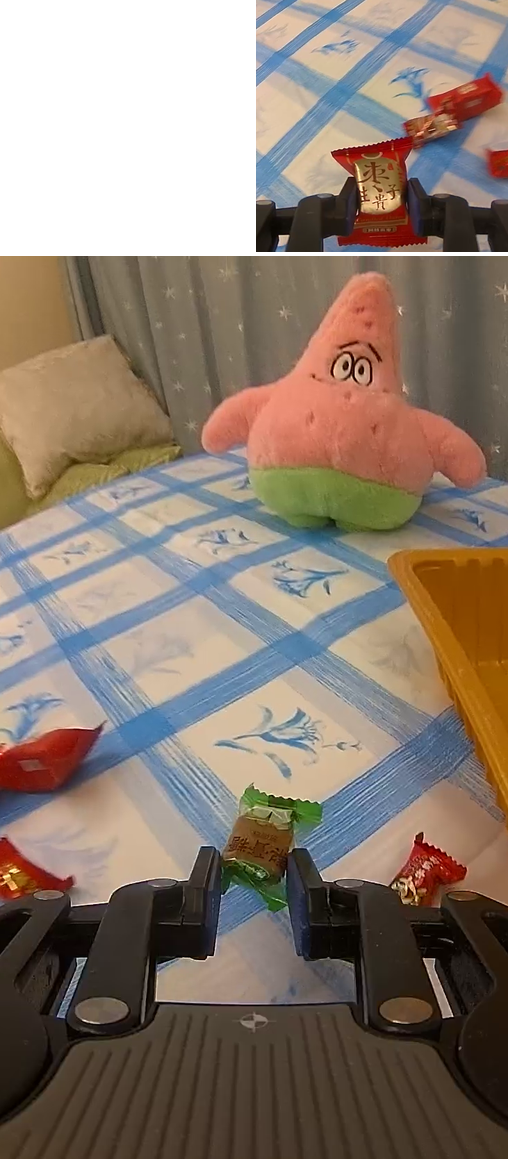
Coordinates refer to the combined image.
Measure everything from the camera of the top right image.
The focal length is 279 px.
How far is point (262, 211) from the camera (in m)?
0.09
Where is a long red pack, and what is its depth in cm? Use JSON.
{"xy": [465, 99], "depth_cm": 23.1}
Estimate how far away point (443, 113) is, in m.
0.22
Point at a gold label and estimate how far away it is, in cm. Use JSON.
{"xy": [378, 175], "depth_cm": 14.6}
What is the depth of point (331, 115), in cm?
27.2
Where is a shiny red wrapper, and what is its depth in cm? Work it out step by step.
Location: (433, 130)
Edge pixels: (426, 115), (437, 139)
Apparent size = √((437 − 426)² + (139 − 115)²) = 26 px
True size ≈ 2.2 cm
Distance from the camera = focal length × true size ÷ apparent size = 279 × 2.2 ÷ 26 = 23.6 cm
